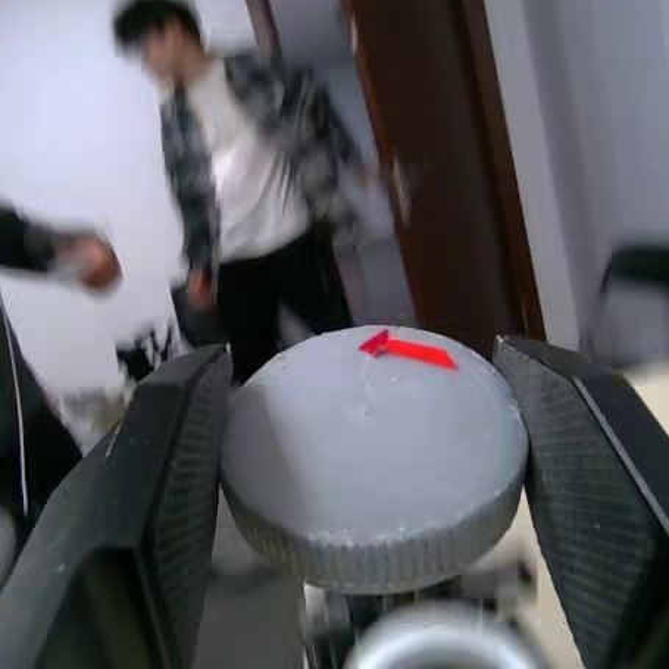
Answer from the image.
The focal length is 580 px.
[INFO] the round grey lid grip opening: 0.044 meters
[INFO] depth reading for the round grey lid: 0.083 meters
